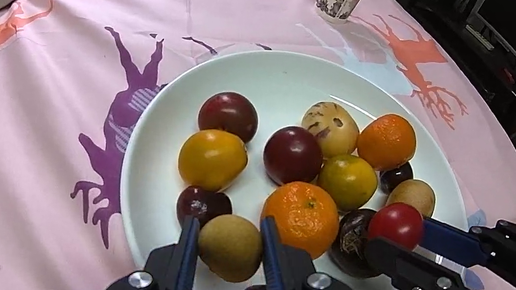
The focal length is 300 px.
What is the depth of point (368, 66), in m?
0.323
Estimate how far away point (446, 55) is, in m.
0.396
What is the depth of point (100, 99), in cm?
23.3
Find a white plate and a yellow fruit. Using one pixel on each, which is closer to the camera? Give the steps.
White plate: at (281, 82), depth: about 25.3 cm
Yellow fruit: at (213, 157), depth: about 16.7 cm
Comparison: 16.7 < 25.3
Closer to the camera: yellow fruit
